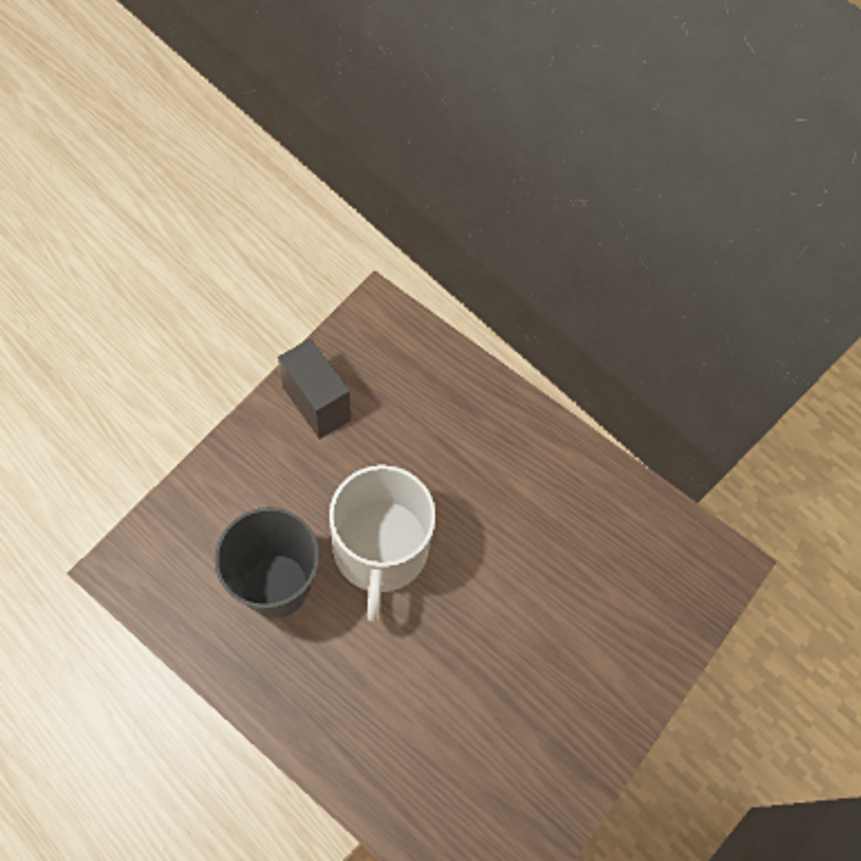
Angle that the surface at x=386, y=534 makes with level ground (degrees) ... 0°
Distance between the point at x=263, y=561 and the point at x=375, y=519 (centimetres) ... 10.9 centimeters
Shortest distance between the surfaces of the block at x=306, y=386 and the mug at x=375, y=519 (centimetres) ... 7.6 centimeters
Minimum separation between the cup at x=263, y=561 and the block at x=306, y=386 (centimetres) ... 10.8 centimeters
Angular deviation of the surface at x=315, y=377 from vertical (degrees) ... 90°
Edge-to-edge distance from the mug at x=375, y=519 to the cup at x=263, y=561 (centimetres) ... 1.6 centimeters
